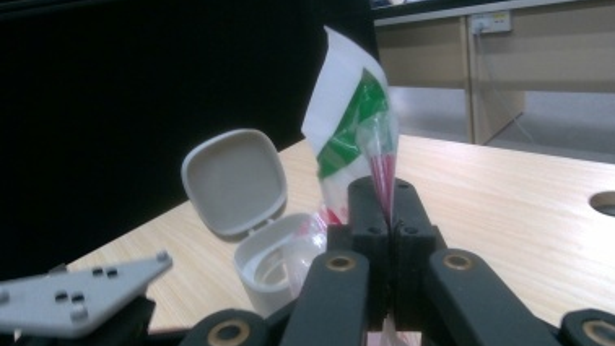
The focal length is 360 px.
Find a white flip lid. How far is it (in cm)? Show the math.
Pixel: (233, 174)
Edge pixels: (192, 204), (279, 160)
Apparent span = √((279 − 192)² + (204 − 160)²) = 97 px
Physical span ≈ 7.4 cm
Depth = focal length × physical span / apparent span = 360 × 7.4 / 97 = 27.5 cm
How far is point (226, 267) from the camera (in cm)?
41.7
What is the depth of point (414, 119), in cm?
238.9
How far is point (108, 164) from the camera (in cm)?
86.6
